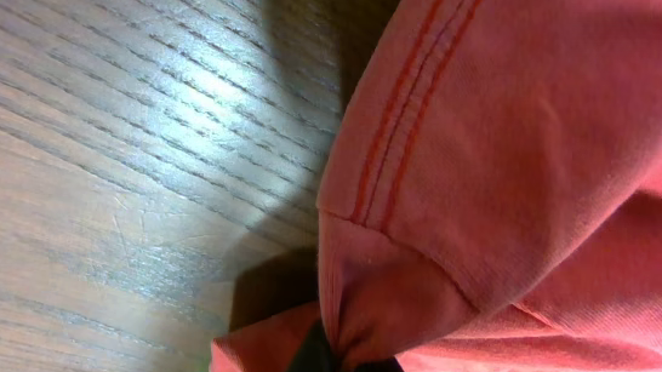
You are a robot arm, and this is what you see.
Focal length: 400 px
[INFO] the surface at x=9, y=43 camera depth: 3.9 in
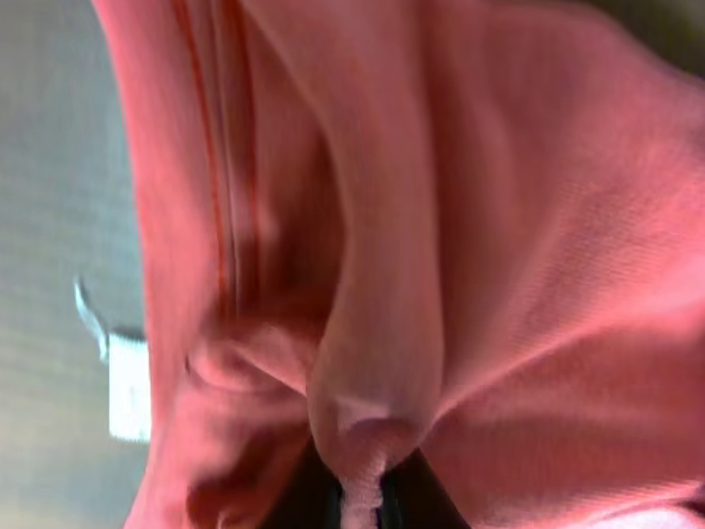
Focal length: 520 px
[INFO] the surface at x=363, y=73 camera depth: 3.0 in
